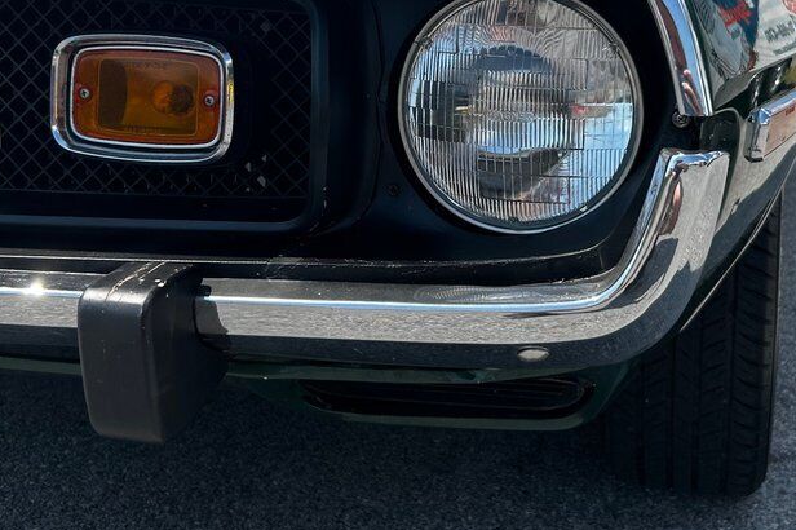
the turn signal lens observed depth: 1.18 m
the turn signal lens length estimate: 0.13 m
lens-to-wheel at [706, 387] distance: 1.42 m
